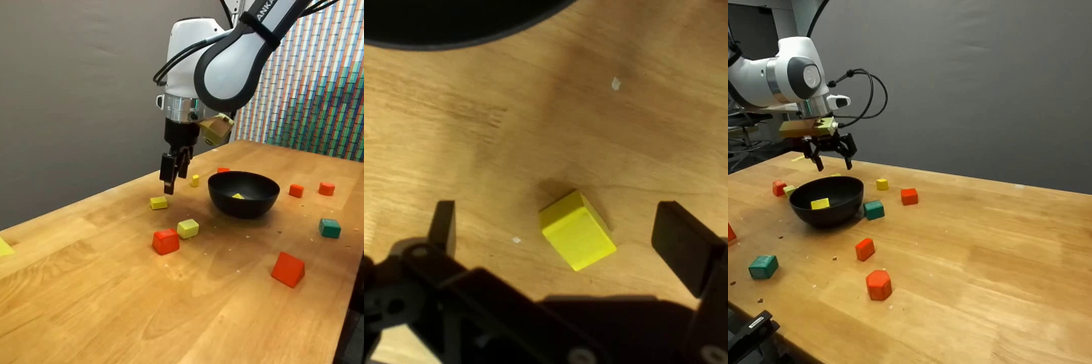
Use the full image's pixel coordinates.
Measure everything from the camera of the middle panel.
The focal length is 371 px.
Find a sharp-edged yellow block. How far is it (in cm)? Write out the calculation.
Pixel: (579, 234)
Edges: (556, 201), (595, 261)
Span in pixels = sqrt((595 - 556)^2 + (261 - 201)^2) = 72 px
True span: about 4.1 cm
Distance = focal length * true span / span in pixels = 371 * 4.1 / 72 = 21.1 cm
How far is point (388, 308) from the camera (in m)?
0.112
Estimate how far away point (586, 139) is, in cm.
20.0
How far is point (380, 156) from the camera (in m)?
0.209
